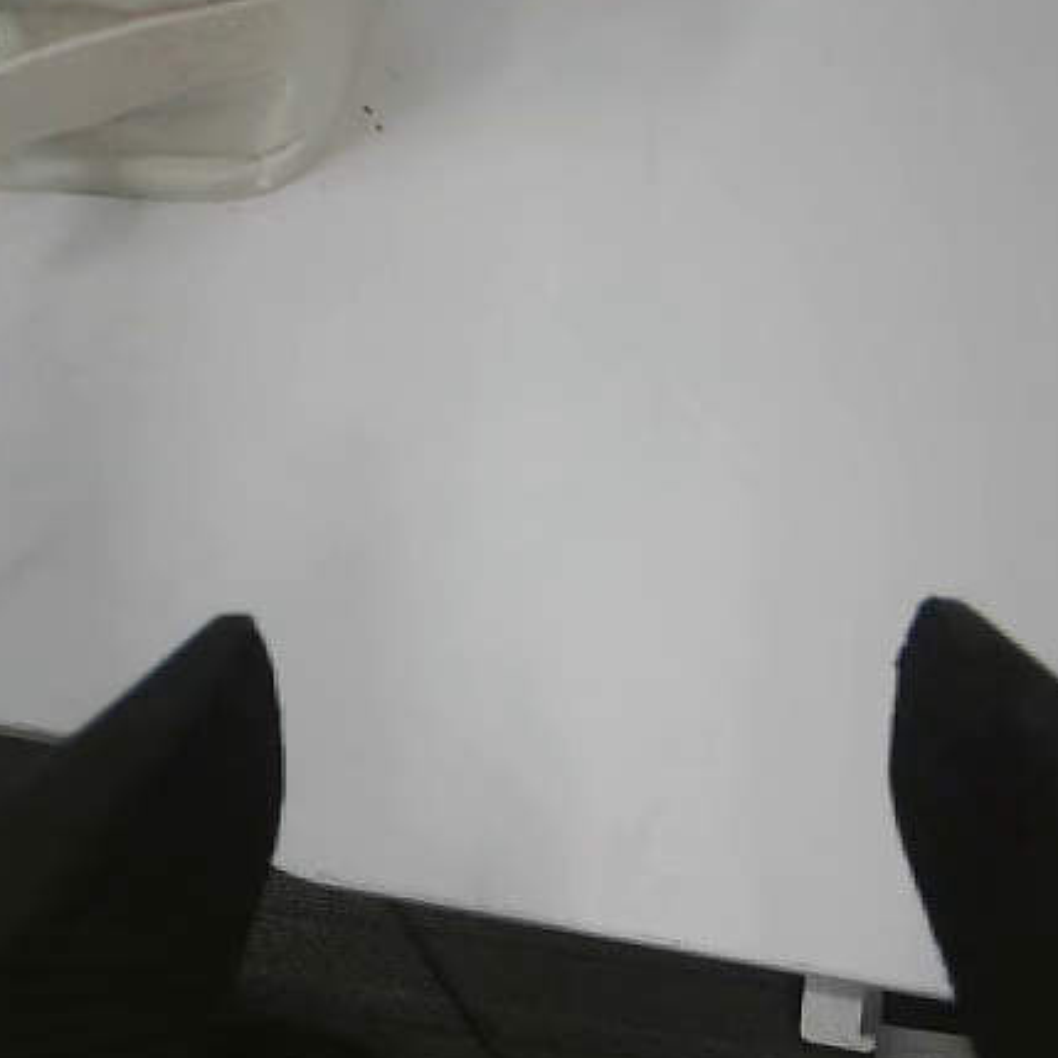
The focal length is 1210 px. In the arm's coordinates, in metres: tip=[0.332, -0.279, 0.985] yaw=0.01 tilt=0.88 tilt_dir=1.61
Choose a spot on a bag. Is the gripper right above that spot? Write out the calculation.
Bag: pixel (62, 57)
Spot straight below the gripper: (617, 919)
Error right in the image: about -0.138 m
Error up in the image: about 0.204 m
Image right, in the arm's axes = (cos(yaw), sin(yaw)) = (cos(0.01), sin(0.01)) = (1.000, 0.010)
Image up, in the arm's axes = (-sin(yaw), cos(yaw)) = (-0.010, 1.000)
Move = error right * image right + error up * image up = -0.138 * (1.000, 0.010) + 0.204 * (-0.010, 1.000) = (-0.140, 0.203) m
New position = tip + move = (0.332, -0.279) + (-0.140, 0.203) = (0.192, -0.076) m
Distance to move = sqrt((-0.140)^2 + 0.203^2) = 0.247 m
Lined up (within 0.02 m)? 0.247 >= 0.02, so no
